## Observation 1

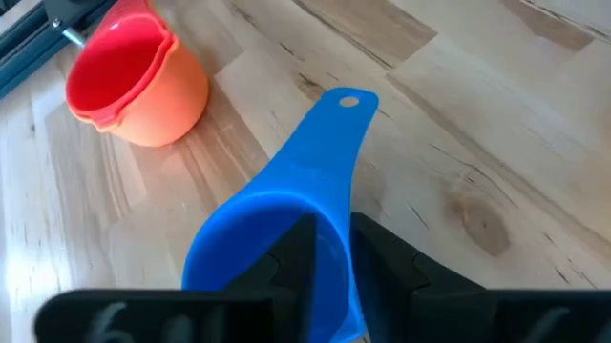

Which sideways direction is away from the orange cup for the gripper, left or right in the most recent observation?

right

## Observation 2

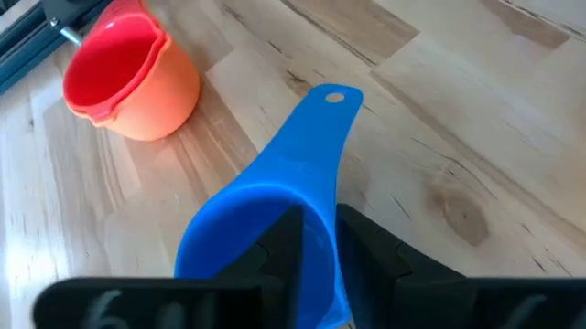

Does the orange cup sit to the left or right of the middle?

left

